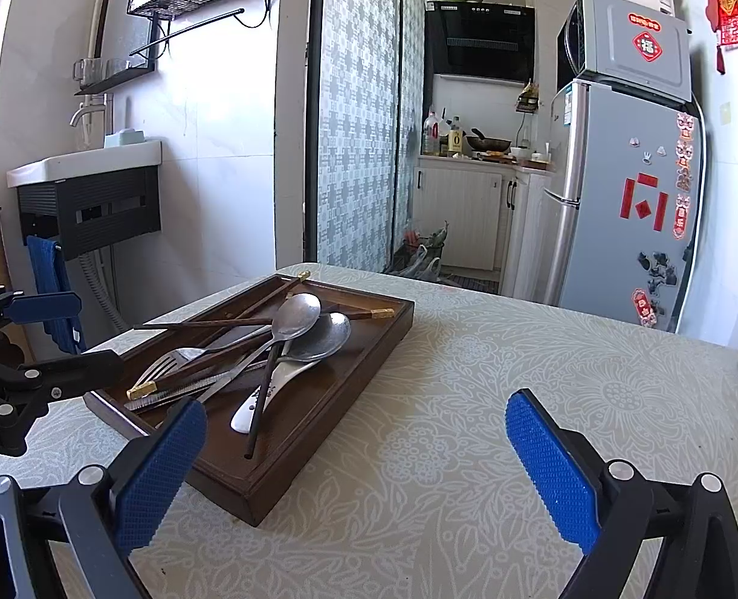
**Question:** In this image, which is closer: the spot at pixel (283, 221) or the spot at pixel (351, 114)?
A. the spot at pixel (351, 114)
B. the spot at pixel (283, 221)
**Answer:** B. the spot at pixel (283, 221)

**Question:** Give me the range from the camera to the spot at pixel (540, 323).
A. 649 mm
B. 999 mm
C. 422 mm
D. 1536 mm
**Answer:** C. 422 mm

**Question:** how much further is the spot at pixel (424, 43) than the spot at pixel (545, 275) from the cam
A. 1154 mm
B. 2434 mm
C. 259 mm
D. 547 mm
**Answer:** A. 1154 mm

**Question:** Does the spot at pixel (518, 84) lie beyond 1000 mm of the camera?
A. No
B. Yes
**Answer:** B. Yes

